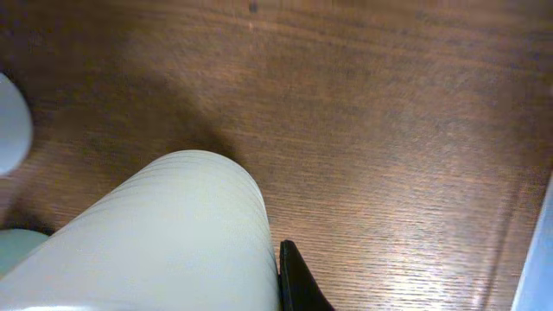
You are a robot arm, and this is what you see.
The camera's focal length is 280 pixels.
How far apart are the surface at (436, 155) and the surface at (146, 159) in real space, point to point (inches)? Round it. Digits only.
6
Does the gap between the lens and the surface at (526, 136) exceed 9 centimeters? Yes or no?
yes
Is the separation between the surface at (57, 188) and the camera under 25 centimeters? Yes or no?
yes
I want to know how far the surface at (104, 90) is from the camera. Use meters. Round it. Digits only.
0.13
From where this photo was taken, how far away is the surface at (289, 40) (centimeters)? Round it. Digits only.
13
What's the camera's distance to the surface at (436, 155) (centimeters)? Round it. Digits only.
14
